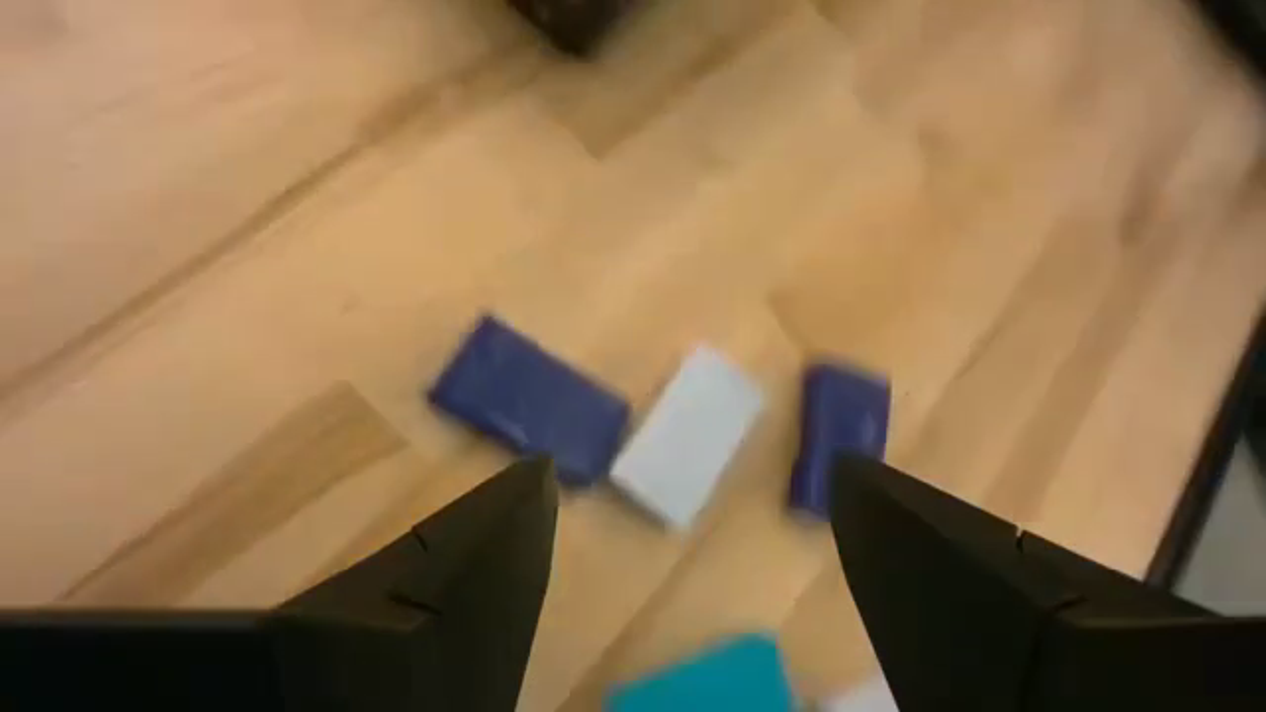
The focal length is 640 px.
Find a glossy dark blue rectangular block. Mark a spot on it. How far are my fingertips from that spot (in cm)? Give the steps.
Where the fingertips would meet: pixel (697, 474), depth ≈ 11.0 cm
Glossy dark blue rectangular block: pixel (507, 388), depth ≈ 21.7 cm
Forward = object depth − fingertip depth = 21.7 − 11.0 = 10.7 cm
Right of the fingertips ≈ -5.4 cm
Down from the fingertips ≈ -1.0 cm
Distance = √(forward² + right² + down²) = √(10.7² + (-5.4)² + (-1.0)²) = 12.0 cm
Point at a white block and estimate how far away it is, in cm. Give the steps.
Location: (679, 451)
Edges: (653, 410), (727, 462)
Span in pixels = √((727 − 653)² + (462 − 410)²) = 90 px
Physical span ≈ 3.4 cm
Distance from the camera = focal length × physical span / span in pixels = 640 × 3.4 / 90 = 24.2 cm
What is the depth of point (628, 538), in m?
0.232
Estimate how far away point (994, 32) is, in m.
0.378
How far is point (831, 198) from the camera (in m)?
0.304
